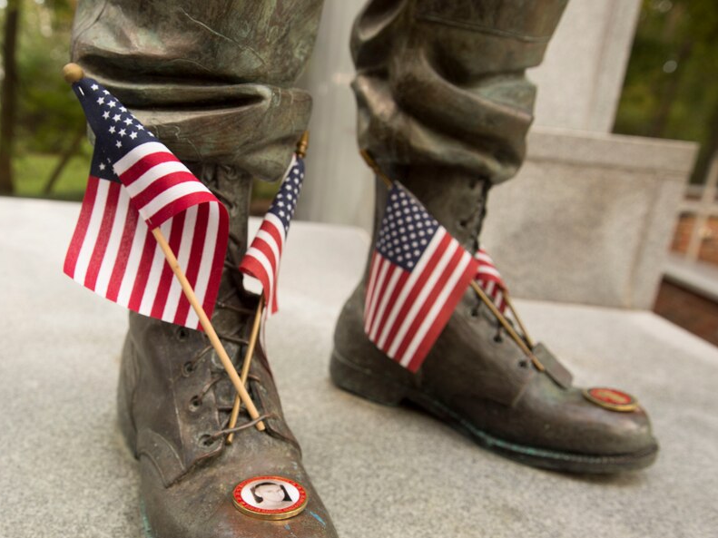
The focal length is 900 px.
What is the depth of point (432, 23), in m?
0.68
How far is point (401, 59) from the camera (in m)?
0.69
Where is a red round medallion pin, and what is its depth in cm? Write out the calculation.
Pixel: (270, 497)
Edges: (231, 494), (306, 500)
Apparent size = sqrt((306 - 231)^2 + (500 - 494)^2) = 75 px
Actual size ≈ 4.2 cm
Distance from the camera = focal length * actual size / apparent size = 900 * 4.2 / 75 = 50.4 cm
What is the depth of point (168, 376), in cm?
59.3
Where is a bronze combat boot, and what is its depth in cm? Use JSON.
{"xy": [225, 481], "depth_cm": 53.1}
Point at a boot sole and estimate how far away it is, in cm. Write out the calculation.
Pixel: (482, 438)
Edges: (330, 374), (647, 465)
Apparent size = sqrt((647 - 330)^2 + (465 - 374)^2) = 330 px
Actual size ≈ 26.9 cm
Distance from the camera = focal length * actual size / apparent size = 900 * 26.9 / 330 = 73.4 cm
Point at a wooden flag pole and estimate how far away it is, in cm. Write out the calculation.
Pixel: (189, 290)
Edges: (67, 65), (262, 430)
Apparent size = sqrt((262 - 67)^2 + (430 - 65)^2) = 414 px
Actual size ≈ 25.2 cm
Distance from the camera = focal length * actual size / apparent size = 900 * 25.2 / 414 = 54.8 cm
